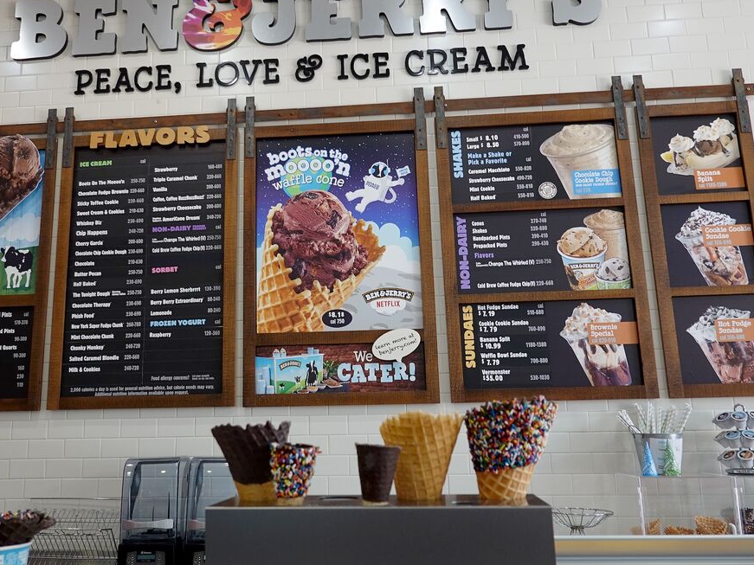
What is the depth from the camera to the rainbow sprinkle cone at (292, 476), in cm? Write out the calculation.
Edge pixels: (292, 443), (292, 503)
True size across the line of sight ≈ 12.0 cm
Apparent size = 503 − 443 = 60 px
Focal length ≈ 760 px
Distance from the camera = focal length × true size / apparent size = 760 × 12.0 / 60 = 152.0 cm
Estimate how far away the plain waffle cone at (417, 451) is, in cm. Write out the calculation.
Edge pixels: (419, 411), (419, 503)
True size across the line of sight ≈ 18.8 cm
Apparent size = 503 − 411 = 92 px
Distance from the camera = focal length × true size / apparent size = 760 × 18.8 / 92 = 155.3 cm
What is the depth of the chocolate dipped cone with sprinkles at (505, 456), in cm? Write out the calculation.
Edge pixels: (511, 399), (511, 503)
True size across the line of sight ≈ 20.9 cm
Apparent size = 503 − 399 = 104 px
Distance from the camera = focal length × true size / apparent size = 760 × 20.9 / 104 = 152.7 cm
